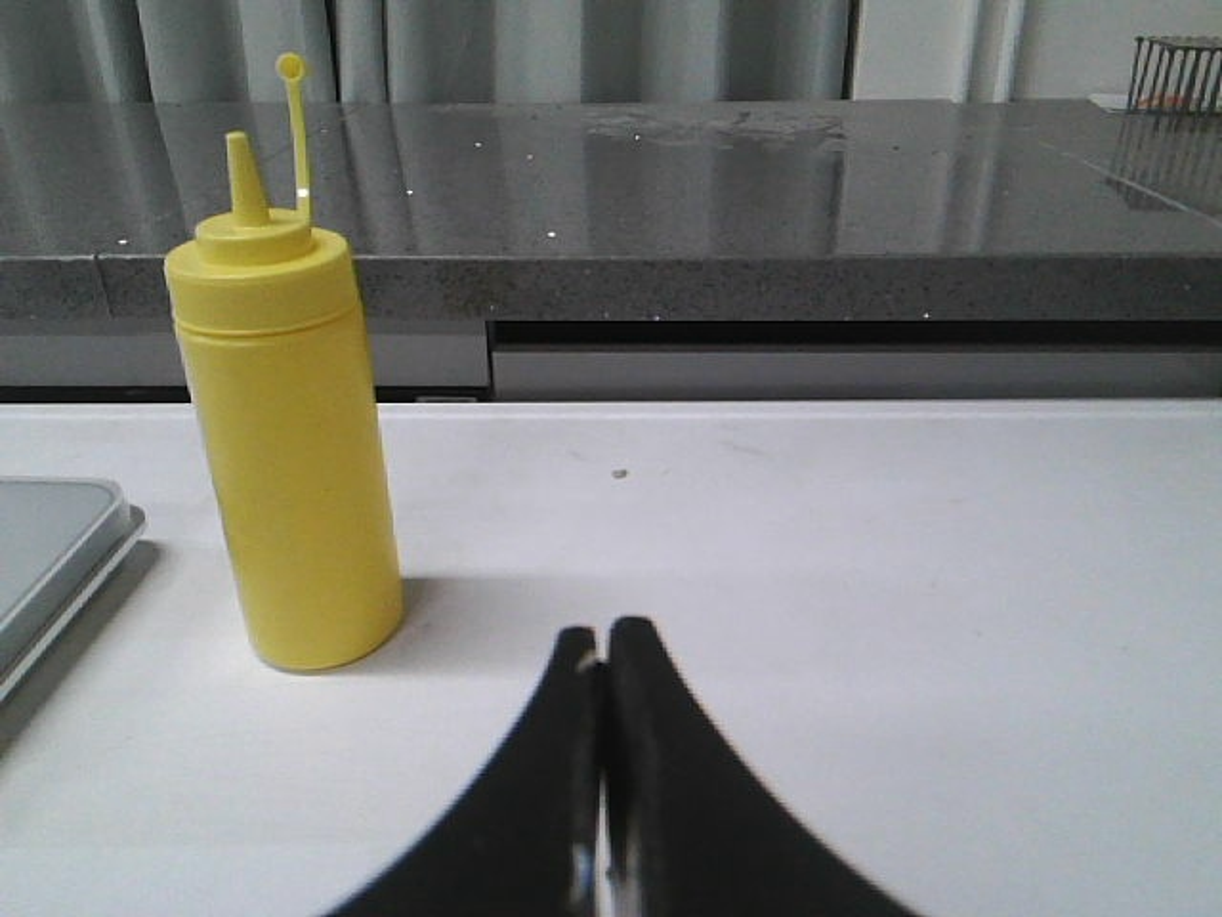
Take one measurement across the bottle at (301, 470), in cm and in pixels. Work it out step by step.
Real size ≈ 19.8 cm
Edge pixels: (228, 135), (343, 663)
Size in the image = √((343 - 228)² + (663 - 135)²) = 540 px
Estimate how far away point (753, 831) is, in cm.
7.0
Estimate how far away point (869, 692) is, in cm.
36.1
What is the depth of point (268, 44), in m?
1.082
